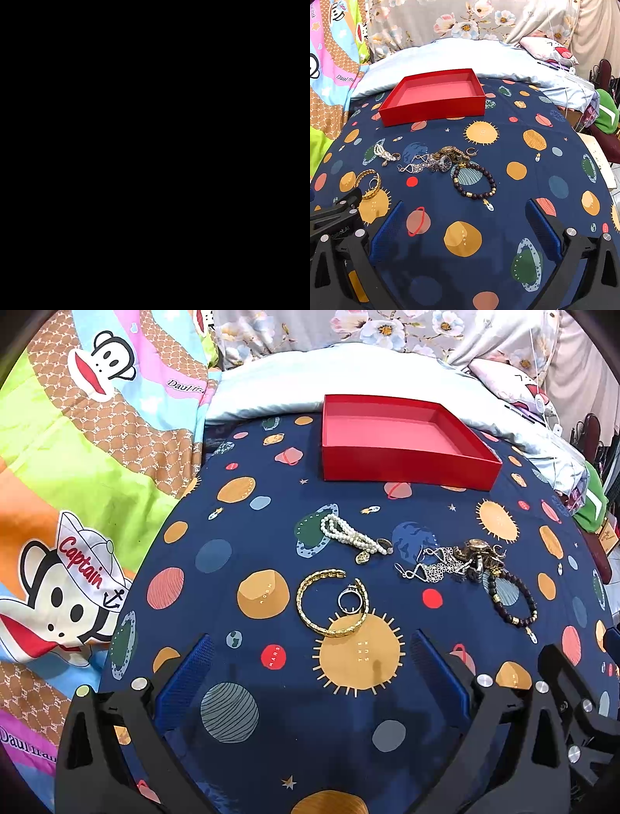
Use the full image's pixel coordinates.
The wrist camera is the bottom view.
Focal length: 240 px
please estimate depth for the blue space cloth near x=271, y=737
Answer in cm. From where the picture was taken, the blue space cloth near x=271, y=737 is about 13.3 cm away.
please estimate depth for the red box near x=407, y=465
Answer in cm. From where the picture was taken, the red box near x=407, y=465 is about 24.9 cm away.
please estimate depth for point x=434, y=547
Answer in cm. From where the picture was taken, point x=434, y=547 is about 21.5 cm away.
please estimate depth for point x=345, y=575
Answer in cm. From where the picture was taken, point x=345, y=575 is about 20.4 cm away.
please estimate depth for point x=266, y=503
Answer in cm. From where the picture was taken, point x=266, y=503 is about 26.8 cm away.
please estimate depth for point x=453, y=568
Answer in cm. From where the picture was taken, point x=453, y=568 is about 20.0 cm away.
